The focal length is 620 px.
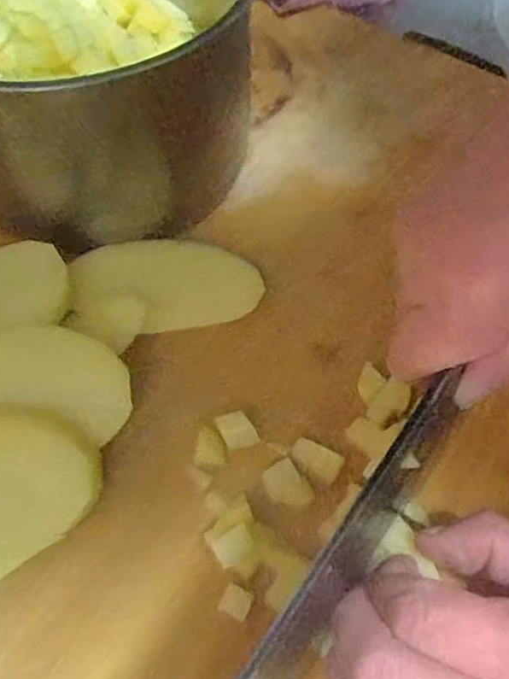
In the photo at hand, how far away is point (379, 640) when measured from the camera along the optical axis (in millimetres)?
182

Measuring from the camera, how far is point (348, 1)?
46.2 cm

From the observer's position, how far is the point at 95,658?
0.23 m

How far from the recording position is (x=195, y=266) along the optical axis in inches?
12.21

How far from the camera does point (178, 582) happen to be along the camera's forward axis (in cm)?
24.4

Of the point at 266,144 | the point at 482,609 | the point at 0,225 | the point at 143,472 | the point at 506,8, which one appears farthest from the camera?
the point at 506,8

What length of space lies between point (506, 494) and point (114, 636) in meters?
0.17

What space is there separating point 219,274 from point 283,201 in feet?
0.22

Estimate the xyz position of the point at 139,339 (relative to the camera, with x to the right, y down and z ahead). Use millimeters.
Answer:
(-52, 0, 286)

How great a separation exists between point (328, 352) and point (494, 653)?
0.15 meters

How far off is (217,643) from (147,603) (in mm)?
31

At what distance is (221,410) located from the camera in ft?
0.92

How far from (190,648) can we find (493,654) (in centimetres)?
11.5

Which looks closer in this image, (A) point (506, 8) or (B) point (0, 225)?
(B) point (0, 225)

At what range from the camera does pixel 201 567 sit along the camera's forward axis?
246 mm

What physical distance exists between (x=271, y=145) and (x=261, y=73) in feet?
0.20

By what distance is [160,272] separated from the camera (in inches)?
12.08

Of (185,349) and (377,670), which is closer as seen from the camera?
(377,670)

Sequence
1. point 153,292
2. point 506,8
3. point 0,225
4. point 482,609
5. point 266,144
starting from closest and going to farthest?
point 482,609, point 153,292, point 0,225, point 266,144, point 506,8

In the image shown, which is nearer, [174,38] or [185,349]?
[185,349]

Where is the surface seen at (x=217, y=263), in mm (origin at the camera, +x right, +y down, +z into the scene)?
(-18, -38, 313)

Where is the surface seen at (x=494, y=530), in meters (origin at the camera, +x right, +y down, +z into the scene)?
(0.084, 0.067, 0.212)

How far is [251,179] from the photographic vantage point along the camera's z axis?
0.35 meters
